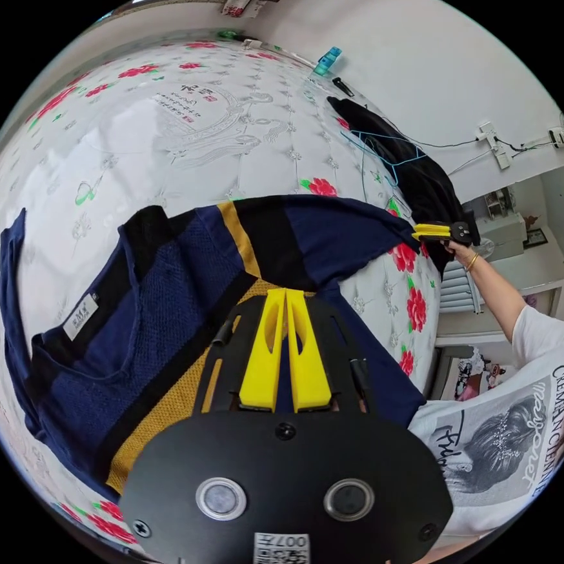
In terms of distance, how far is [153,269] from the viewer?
184mm

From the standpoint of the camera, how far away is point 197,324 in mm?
194

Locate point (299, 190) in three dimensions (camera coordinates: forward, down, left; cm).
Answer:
(32.7, -17.9, -3.3)

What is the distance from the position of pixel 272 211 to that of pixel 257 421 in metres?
0.278

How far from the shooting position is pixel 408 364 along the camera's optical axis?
1.216 feet

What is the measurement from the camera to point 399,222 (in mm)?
443

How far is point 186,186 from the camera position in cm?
23.3

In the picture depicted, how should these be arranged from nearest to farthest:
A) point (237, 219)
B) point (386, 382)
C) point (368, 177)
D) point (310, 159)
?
point (237, 219) → point (386, 382) → point (310, 159) → point (368, 177)

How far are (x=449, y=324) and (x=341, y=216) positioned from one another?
9.697 ft

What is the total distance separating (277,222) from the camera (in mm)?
276

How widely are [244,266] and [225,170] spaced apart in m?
0.177

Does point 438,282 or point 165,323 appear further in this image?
point 438,282

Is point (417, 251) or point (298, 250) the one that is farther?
point (417, 251)

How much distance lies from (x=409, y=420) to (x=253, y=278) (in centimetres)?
54.5

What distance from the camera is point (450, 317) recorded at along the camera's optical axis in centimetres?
185.9

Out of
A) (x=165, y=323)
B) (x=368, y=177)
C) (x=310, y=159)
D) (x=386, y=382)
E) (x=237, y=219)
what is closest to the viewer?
(x=165, y=323)

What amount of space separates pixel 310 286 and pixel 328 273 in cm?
4.3

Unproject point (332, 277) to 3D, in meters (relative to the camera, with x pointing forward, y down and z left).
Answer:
(0.290, -0.008, -0.082)

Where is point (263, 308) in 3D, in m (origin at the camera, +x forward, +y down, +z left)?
(0.101, 0.015, 0.010)

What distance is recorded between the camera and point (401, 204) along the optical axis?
0.535 meters

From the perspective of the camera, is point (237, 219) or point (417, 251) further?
point (417, 251)

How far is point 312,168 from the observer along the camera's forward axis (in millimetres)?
363

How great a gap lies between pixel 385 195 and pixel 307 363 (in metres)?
0.614
